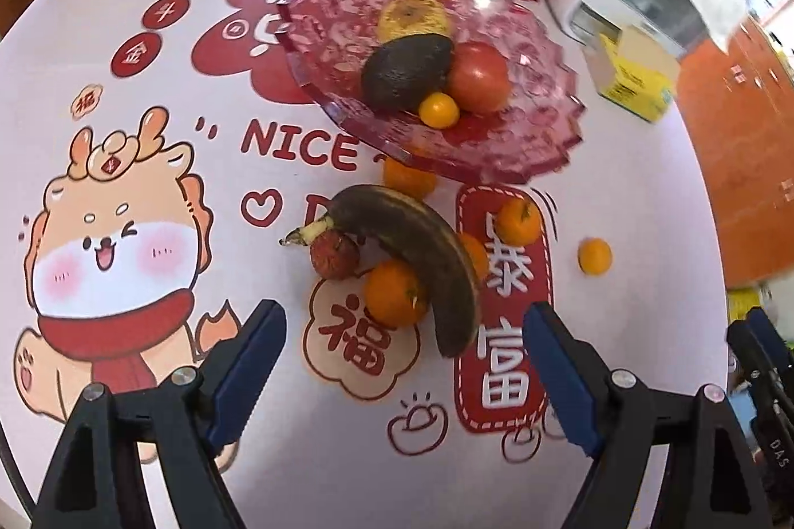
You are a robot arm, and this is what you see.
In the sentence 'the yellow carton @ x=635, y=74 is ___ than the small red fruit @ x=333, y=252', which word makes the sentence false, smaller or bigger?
smaller

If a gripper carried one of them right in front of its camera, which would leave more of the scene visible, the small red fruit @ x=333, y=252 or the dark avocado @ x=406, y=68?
the small red fruit

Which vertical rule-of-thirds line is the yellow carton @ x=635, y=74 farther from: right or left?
left

